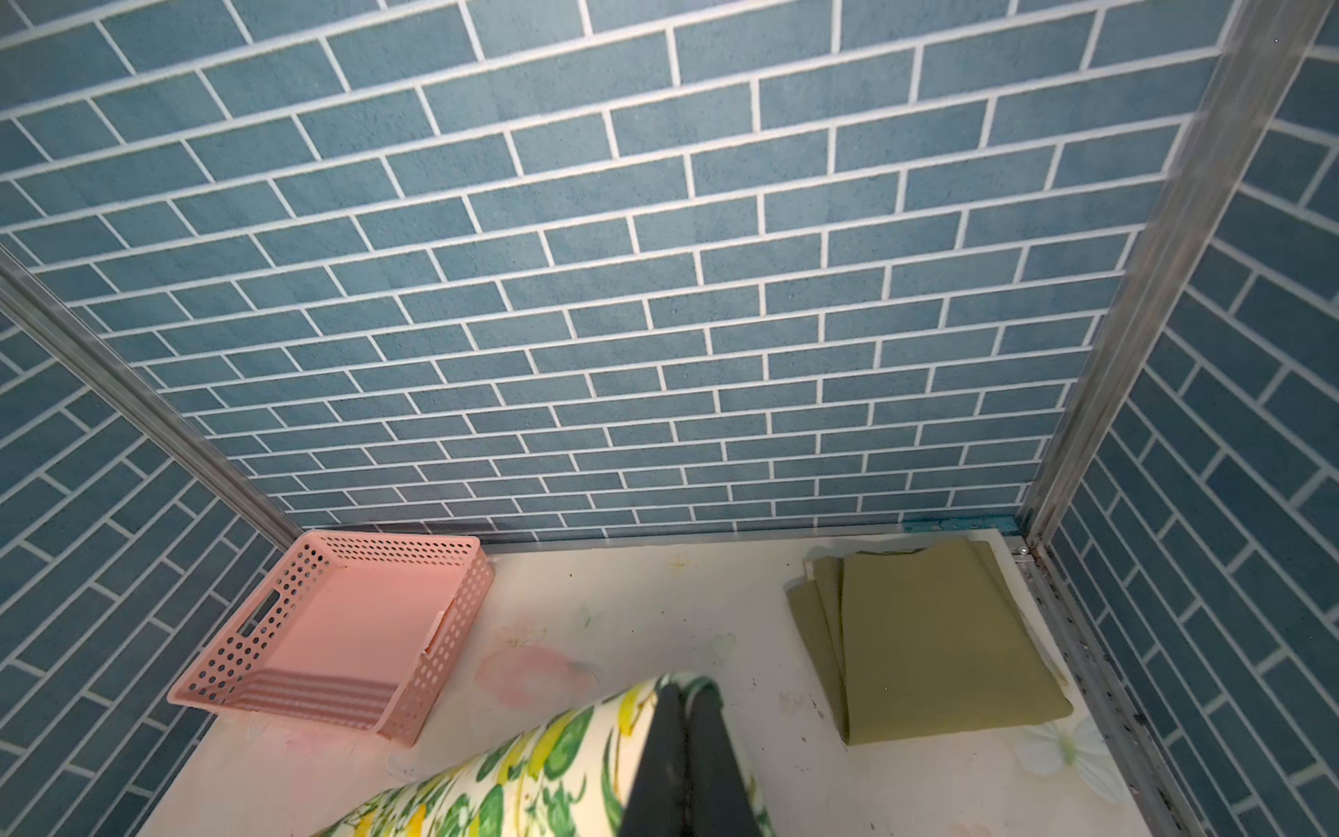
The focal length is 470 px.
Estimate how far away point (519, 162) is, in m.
0.434
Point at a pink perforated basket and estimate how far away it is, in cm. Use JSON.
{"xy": [434, 653], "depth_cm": 62.3}
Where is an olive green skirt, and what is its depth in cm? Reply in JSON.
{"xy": [935, 637], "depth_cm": 53.2}
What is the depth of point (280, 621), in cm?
73.1
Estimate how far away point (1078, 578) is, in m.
0.621
